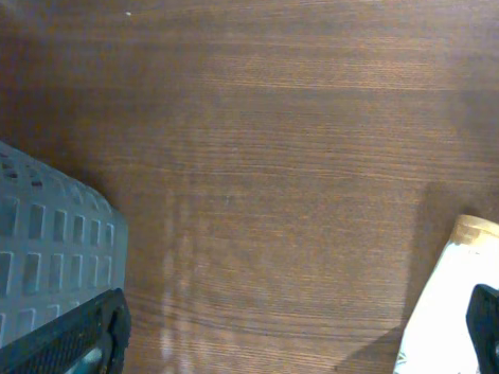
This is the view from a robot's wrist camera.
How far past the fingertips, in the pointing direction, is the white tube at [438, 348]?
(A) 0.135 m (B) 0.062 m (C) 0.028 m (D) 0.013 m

A

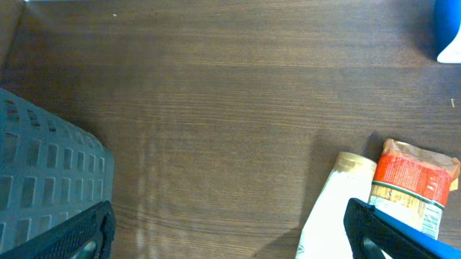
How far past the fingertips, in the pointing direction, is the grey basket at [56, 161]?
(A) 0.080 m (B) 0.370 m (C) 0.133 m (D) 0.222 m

C

